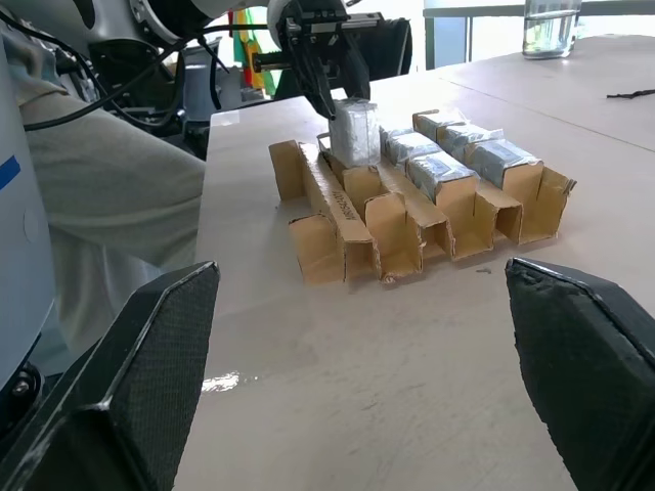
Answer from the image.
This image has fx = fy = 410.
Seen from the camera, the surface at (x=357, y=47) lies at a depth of 32.0 centimetres.
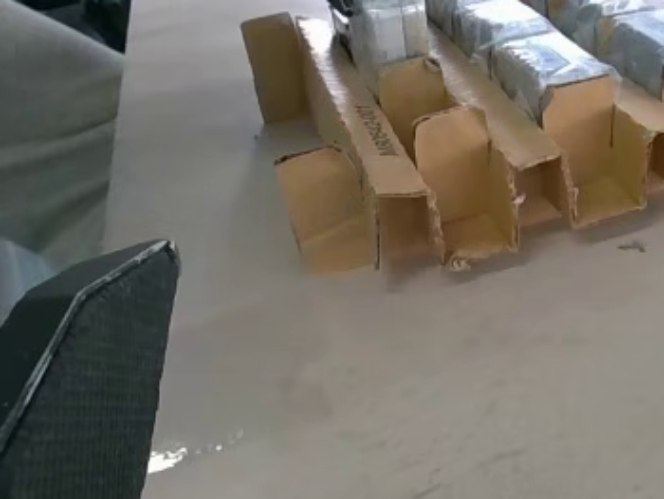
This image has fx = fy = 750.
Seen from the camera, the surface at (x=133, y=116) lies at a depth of 40.1 centimetres.
